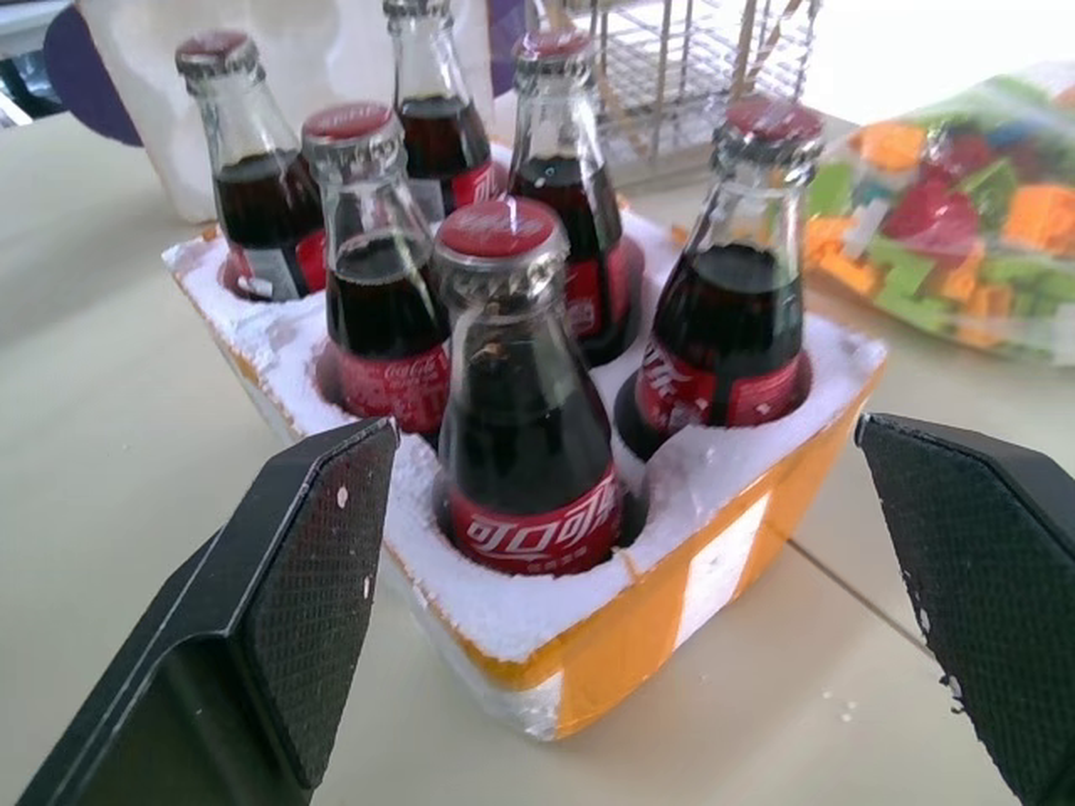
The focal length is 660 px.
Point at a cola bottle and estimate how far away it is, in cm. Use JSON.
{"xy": [531, 502], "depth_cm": 16.6}
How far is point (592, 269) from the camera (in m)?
0.248
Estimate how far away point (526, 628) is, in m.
0.161
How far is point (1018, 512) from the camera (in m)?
0.067
